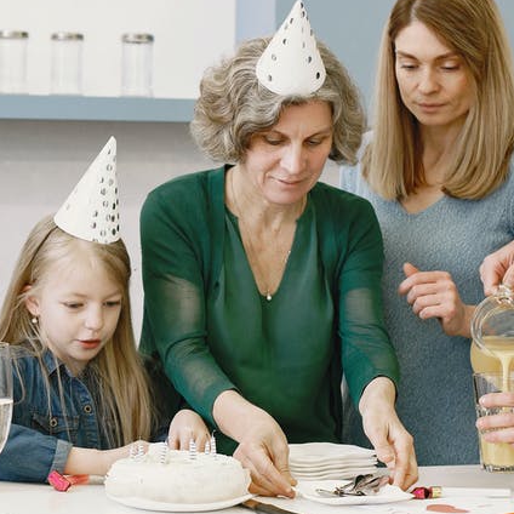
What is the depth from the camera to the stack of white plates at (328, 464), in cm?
199.8
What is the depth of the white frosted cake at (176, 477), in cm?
180.1
